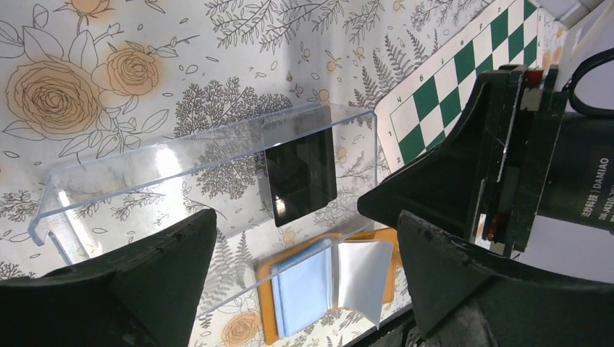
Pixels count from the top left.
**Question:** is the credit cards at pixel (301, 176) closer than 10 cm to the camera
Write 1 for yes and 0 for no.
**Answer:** 0

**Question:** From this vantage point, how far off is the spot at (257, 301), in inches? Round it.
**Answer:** Looks like 12 in.

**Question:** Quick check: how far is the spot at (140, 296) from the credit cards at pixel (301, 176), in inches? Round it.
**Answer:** roughly 7 in

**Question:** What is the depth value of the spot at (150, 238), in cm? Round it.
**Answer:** 10 cm or so.

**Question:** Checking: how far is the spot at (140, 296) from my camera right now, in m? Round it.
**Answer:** 0.08 m or so.

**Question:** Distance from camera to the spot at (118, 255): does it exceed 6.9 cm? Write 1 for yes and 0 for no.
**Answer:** 1

